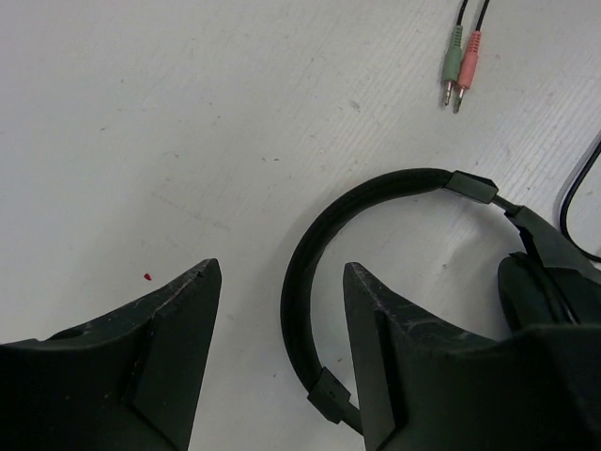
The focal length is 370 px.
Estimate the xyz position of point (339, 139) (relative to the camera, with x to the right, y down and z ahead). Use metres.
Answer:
(0.030, -0.058, 0.241)

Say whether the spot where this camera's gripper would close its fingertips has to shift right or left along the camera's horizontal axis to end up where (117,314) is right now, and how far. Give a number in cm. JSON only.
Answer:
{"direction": "left", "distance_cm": 3.9}

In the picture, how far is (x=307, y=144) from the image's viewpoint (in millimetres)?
244

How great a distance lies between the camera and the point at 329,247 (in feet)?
0.811

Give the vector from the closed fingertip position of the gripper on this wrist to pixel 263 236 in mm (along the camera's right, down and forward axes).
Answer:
(-15, -12, 104)

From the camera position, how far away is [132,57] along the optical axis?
258 mm

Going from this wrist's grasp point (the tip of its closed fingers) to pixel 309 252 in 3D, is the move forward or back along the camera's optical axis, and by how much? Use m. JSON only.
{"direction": "forward", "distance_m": 0.075}

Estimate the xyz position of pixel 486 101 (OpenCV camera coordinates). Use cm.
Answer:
(11.9, -7.9, 22.5)

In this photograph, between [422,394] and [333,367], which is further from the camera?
[333,367]

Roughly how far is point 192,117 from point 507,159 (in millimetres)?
207

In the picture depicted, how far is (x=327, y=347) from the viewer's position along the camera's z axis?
253 mm

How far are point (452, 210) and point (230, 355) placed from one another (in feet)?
0.594

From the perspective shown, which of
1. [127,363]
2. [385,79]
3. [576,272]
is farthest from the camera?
[385,79]

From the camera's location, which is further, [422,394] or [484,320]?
[484,320]

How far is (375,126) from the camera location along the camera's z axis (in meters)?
0.237

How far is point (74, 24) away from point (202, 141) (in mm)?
128

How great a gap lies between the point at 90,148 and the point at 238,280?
14.6 cm

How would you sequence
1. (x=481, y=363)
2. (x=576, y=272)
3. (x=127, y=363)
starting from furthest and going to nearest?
(x=576, y=272), (x=127, y=363), (x=481, y=363)

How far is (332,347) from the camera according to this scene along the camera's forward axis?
25.2 cm

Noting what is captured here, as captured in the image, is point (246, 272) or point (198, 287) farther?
point (246, 272)

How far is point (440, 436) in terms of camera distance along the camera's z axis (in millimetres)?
62

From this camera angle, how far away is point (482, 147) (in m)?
0.228

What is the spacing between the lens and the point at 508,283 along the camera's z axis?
0.204 metres

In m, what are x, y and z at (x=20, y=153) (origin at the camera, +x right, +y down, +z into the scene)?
(-0.209, -0.058, 0.278)

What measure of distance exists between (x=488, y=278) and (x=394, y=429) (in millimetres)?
186

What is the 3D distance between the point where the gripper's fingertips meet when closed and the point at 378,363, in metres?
0.067

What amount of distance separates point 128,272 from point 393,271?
0.626 ft
